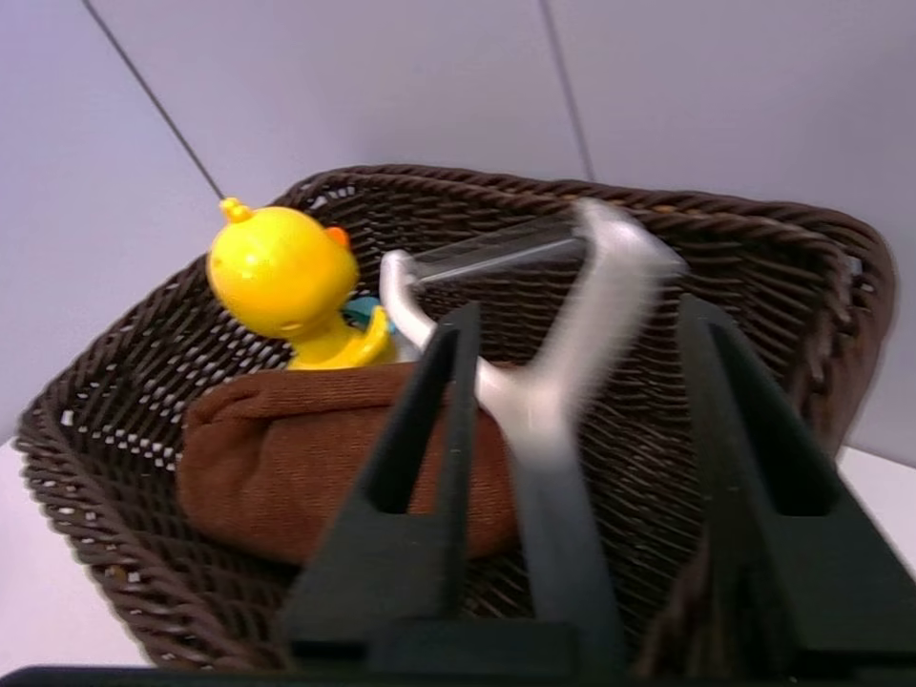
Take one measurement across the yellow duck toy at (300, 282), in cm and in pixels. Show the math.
True size ~ 5.8 cm
Endpoints: (232, 316), (355, 257)
Apparent size = sqrt((355 - 232)**2 + (316 - 257)**2) = 136 px
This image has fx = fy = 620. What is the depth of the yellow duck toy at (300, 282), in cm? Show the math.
Distance from the camera = focal length * true size / apparent size = 620 * 5.8 / 136 = 26.4 cm
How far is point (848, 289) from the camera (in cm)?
15.6
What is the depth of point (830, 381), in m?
0.14
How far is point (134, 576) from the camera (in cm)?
16.8
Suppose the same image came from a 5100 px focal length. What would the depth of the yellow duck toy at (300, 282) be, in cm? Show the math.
Distance from the camera = focal length * true size / apparent size = 5100 * 5.8 / 136 = 217.5 cm
